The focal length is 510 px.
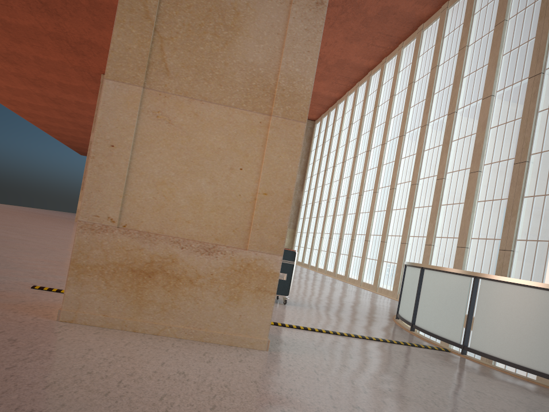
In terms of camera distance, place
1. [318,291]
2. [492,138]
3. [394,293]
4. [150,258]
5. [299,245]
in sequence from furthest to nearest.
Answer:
[299,245] → [394,293] → [492,138] → [318,291] → [150,258]

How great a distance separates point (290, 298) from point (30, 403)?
12103 mm

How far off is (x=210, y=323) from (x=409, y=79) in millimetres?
29998

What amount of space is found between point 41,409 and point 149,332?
3.35 meters

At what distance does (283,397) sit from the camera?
538 centimetres

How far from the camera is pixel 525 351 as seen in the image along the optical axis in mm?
9153

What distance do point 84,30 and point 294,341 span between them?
4542 centimetres

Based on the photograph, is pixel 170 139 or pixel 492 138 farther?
pixel 492 138

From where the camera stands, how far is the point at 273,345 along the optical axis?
8.08 metres

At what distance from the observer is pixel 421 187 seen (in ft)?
95.2

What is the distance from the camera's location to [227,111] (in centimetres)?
771

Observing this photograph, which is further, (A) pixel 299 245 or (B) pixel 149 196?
(A) pixel 299 245

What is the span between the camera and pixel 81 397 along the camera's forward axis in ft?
14.4

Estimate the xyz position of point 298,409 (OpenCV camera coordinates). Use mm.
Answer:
(243, 2075, 5083)

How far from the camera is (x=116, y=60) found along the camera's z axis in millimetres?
7472

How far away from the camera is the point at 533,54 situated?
20.7 metres

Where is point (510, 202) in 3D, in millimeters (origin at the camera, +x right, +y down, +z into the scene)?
(9372, -134, 20145)

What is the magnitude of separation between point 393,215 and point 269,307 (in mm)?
25997

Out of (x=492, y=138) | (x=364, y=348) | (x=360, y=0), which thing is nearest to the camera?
(x=364, y=348)

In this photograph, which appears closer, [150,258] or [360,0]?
[150,258]

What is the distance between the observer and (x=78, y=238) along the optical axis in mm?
7274

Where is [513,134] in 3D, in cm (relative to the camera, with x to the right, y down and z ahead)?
(991, -294, 2115)

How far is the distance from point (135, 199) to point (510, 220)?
16.8m
